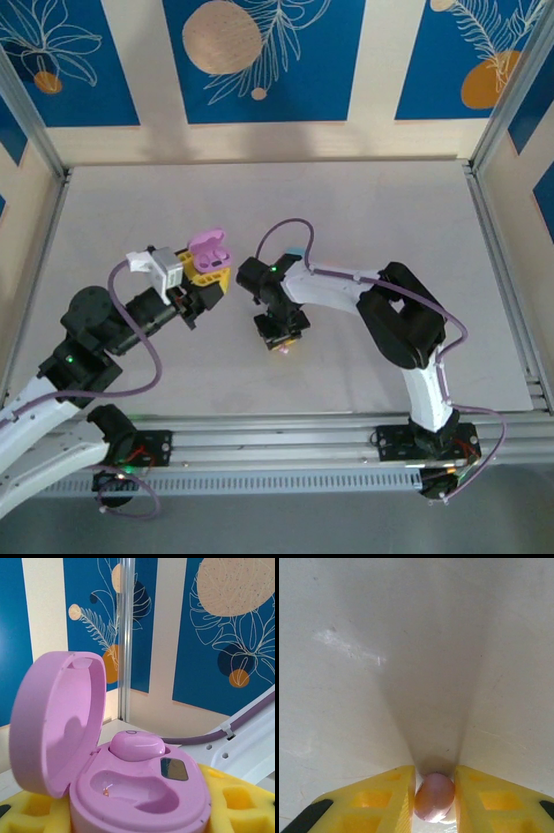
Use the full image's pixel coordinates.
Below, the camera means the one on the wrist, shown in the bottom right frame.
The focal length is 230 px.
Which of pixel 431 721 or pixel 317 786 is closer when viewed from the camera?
pixel 431 721

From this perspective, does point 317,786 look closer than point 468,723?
No

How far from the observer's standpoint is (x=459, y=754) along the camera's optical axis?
0.284ft

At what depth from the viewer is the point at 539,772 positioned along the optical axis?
8.5 centimetres

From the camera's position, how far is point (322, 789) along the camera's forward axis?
11.4cm

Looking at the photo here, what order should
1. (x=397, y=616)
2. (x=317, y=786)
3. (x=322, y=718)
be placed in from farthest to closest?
(x=317, y=786) → (x=322, y=718) → (x=397, y=616)

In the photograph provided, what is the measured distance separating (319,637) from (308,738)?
4.6cm

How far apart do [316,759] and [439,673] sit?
70mm

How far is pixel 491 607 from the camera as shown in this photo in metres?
0.06

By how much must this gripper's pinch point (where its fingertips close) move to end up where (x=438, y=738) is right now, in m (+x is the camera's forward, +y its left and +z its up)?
(-0.010, 0.000, 0.018)

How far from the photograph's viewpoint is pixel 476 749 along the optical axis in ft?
0.28

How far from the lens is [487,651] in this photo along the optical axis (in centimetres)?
6.3

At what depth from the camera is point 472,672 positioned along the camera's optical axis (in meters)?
0.07

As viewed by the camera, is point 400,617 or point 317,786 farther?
point 317,786

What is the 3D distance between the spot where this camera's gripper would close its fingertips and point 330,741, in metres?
0.04

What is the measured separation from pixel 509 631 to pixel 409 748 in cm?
5.6

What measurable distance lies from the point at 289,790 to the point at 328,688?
7.3cm

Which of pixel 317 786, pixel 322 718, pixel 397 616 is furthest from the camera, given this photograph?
pixel 317 786

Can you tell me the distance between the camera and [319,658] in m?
0.07

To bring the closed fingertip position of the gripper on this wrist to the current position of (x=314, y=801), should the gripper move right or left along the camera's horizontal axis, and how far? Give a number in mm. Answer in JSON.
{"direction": "left", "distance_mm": 37}

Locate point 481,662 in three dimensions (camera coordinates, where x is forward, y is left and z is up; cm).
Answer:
(6.5, -1.9, 1.0)

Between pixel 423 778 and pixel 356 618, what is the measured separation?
70 millimetres

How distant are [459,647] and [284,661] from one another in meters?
0.06

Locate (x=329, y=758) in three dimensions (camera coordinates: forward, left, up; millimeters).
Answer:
(100, 38, -27)

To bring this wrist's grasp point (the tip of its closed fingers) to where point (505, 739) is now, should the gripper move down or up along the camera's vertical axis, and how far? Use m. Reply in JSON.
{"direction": "up", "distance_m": 0.018}

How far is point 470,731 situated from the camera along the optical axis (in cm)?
8.0

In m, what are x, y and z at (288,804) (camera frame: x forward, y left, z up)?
(0.127, 0.070, -0.060)
